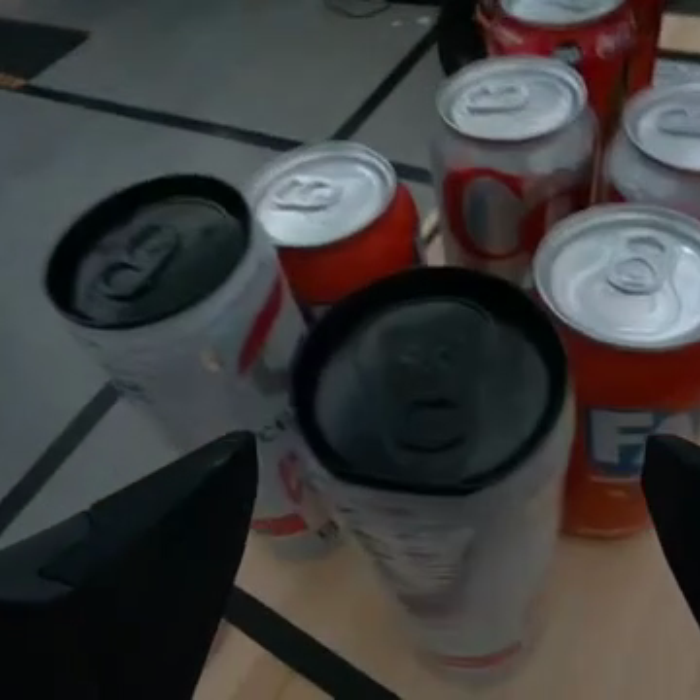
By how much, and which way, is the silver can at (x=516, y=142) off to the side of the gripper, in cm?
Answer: It comes to 2.9 centimetres right.
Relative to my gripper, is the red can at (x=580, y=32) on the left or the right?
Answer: Right, that's it.
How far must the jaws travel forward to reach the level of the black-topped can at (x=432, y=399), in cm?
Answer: Approx. 2.1 centimetres.
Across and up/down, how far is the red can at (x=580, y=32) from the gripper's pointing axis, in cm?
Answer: Move 6.2 centimetres right and 9.2 centimetres up.
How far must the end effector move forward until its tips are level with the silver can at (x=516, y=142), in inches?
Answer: 5.1 inches in the pointing direction.
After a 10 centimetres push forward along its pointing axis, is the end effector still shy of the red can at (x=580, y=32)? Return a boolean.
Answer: true
